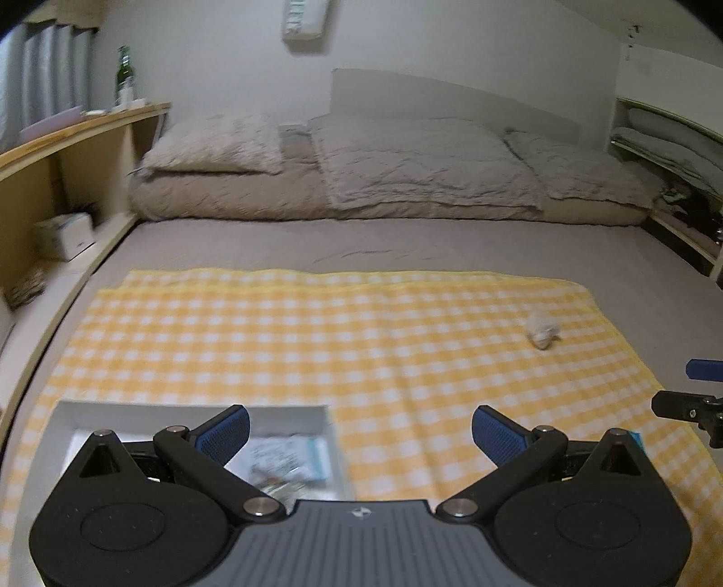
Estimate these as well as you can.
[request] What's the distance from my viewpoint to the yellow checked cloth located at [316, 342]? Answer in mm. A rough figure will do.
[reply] 474 millimeters
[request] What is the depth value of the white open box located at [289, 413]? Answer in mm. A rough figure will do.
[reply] 324 millimeters
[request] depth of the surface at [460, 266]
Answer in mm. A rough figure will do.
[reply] 681 millimeters
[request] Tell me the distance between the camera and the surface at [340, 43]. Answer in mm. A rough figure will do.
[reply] 820 millimeters
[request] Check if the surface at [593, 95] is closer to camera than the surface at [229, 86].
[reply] no
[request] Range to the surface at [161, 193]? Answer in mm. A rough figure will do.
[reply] 689 millimeters
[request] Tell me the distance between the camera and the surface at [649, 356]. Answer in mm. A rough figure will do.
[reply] 497 millimeters
